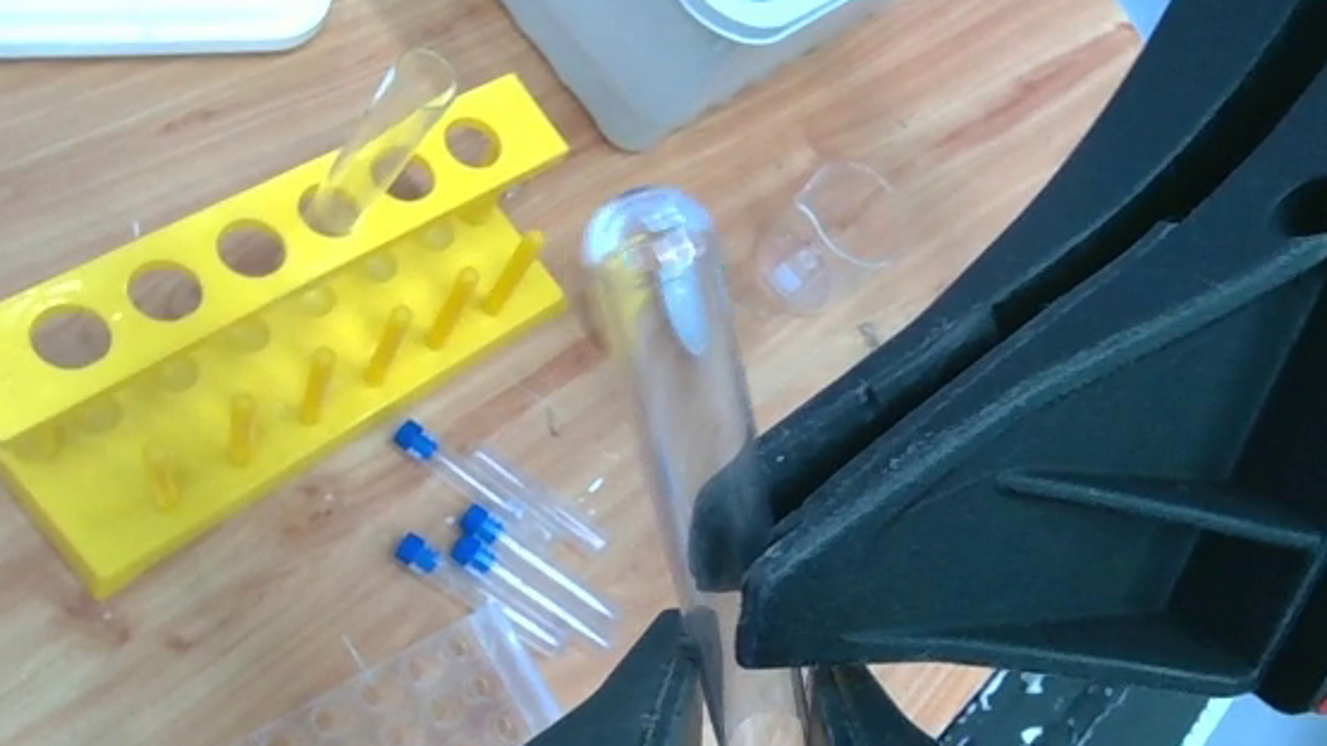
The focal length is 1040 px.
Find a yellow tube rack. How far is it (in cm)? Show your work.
Pixel: (178, 426)
Edges: (1, 474), (498, 207)
Apparent size = √((498 − 1)² + (474 − 207)²) = 564 px
True size ≈ 22.5 cm
Distance = focal length × true size ÷ apparent size = 1040 × 22.5 ÷ 564 = 41.5 cm
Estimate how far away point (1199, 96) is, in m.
0.130
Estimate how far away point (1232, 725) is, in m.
0.644
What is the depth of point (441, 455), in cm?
45.9
